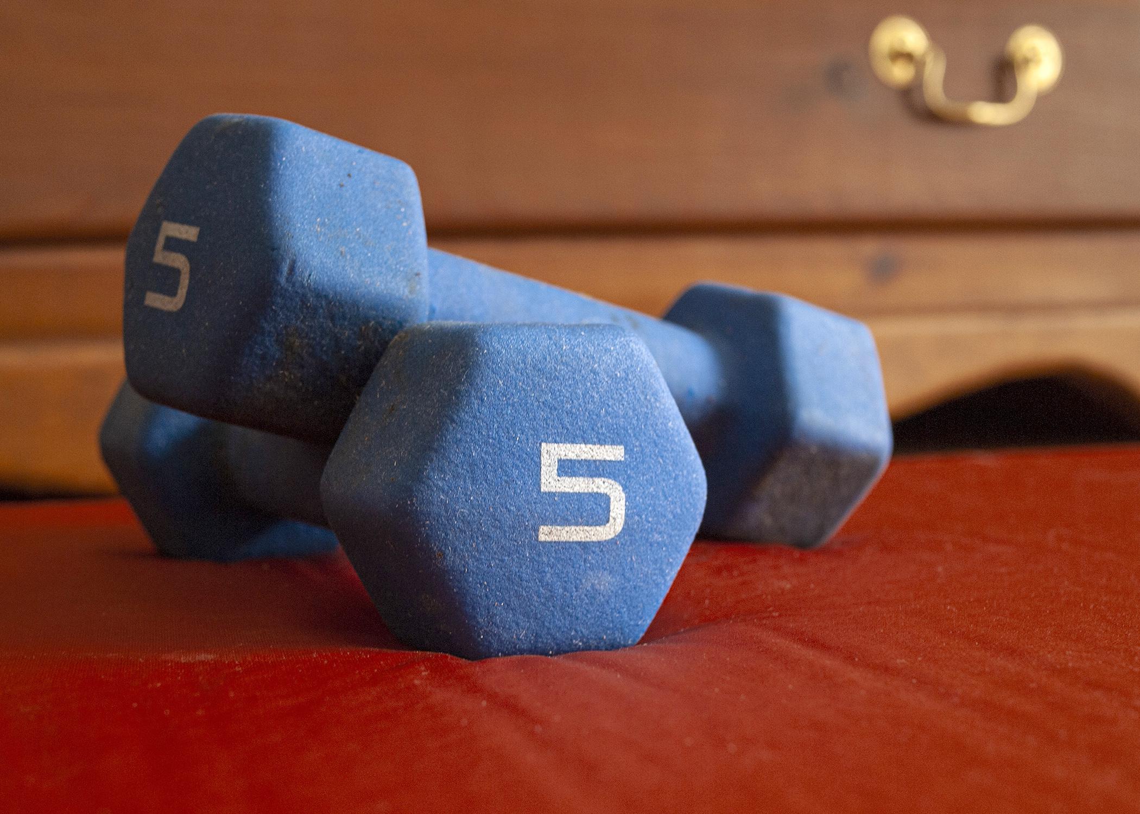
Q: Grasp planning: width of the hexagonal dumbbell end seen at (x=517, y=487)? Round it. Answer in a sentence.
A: In reality, the hexagonal dumbbell end seen at (x=517, y=487) is 8cm wide.
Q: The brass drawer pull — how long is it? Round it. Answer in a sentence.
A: Along its longest axis, the brass drawer pull measures 9cm.
